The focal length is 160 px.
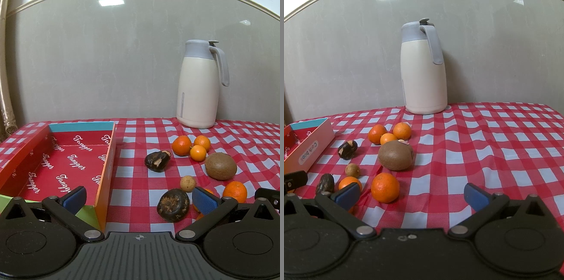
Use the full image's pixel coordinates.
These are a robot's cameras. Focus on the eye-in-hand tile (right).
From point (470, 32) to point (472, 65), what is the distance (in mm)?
119

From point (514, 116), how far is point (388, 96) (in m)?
0.44

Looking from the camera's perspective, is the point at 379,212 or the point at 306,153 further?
the point at 306,153

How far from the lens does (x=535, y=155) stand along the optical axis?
25.2 cm

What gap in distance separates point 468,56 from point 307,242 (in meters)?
0.58

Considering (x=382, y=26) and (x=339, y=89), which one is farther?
(x=339, y=89)

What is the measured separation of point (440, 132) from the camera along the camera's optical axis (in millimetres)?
356

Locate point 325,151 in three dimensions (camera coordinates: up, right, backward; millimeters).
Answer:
(-24, -232, -329)

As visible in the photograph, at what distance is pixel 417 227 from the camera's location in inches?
6.47

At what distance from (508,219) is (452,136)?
266 mm

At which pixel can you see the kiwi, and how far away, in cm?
(395,155), 23.9 cm

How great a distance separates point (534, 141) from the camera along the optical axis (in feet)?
0.96

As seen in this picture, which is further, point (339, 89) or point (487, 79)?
point (339, 89)

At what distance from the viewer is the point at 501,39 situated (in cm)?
43.6

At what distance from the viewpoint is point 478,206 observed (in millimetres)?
102

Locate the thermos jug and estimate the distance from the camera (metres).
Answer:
[424,71], 0.390 metres

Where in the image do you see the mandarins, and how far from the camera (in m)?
[385,187], 0.186 m

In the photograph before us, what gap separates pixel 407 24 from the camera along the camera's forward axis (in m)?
0.34

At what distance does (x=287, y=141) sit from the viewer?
13.53 inches

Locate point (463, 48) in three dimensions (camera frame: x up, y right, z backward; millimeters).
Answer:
(310, 137, -469)
